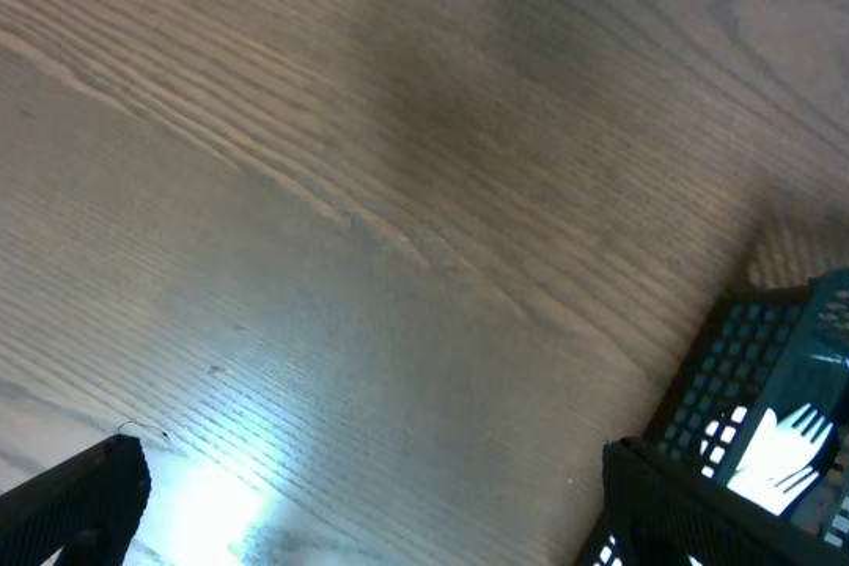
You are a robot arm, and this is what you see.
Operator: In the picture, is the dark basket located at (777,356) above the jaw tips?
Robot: Yes.
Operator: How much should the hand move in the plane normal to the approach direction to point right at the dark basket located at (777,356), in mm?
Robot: Move 213 mm to the right and 76 mm down.
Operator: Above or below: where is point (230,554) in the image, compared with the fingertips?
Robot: Point (230,554) appears below the fingertips in the image.
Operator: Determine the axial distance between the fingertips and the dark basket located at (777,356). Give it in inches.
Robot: About 5.8 in along the axis.
